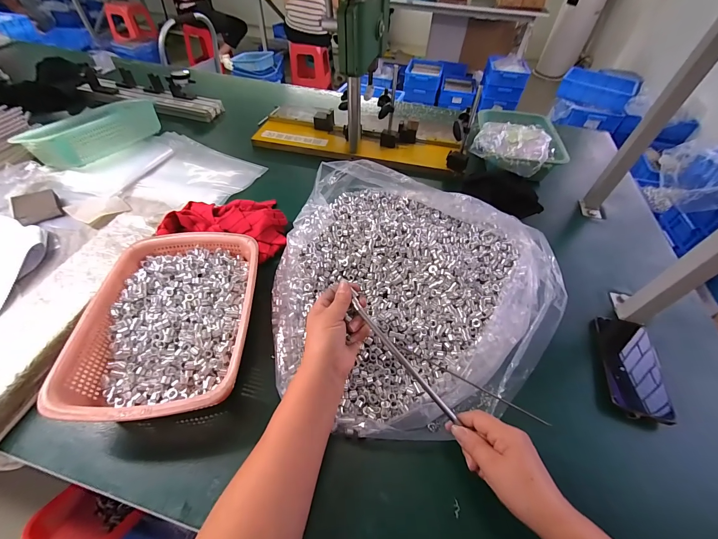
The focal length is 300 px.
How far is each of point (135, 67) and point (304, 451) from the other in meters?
1.499

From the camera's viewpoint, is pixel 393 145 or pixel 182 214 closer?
pixel 182 214

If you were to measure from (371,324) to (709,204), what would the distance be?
4.743ft

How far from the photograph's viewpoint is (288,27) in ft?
7.443

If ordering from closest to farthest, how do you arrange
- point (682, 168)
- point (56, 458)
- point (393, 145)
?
point (56, 458) < point (393, 145) < point (682, 168)

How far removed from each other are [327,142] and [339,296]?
0.584 m

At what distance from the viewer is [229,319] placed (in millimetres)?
450

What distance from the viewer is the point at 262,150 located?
83.9cm

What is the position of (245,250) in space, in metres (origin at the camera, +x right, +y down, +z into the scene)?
(-0.196, -0.033, 0.520)

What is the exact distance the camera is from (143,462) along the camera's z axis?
0.361 metres

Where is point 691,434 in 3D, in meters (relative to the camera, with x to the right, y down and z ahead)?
(0.442, 0.219, 0.402)

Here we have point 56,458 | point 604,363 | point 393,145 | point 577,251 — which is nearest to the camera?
point 56,458

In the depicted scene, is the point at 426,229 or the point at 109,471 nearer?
the point at 109,471

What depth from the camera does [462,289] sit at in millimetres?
483

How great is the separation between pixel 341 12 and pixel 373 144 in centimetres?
31.6

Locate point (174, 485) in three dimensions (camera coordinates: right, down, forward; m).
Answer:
(-0.213, 0.250, 0.350)

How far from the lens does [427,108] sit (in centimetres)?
100.4

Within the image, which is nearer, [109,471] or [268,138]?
[109,471]

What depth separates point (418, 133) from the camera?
2.882ft

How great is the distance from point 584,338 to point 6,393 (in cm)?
82.0

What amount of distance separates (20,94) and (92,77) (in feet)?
0.927

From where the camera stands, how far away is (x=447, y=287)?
0.492 m

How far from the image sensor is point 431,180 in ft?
2.639
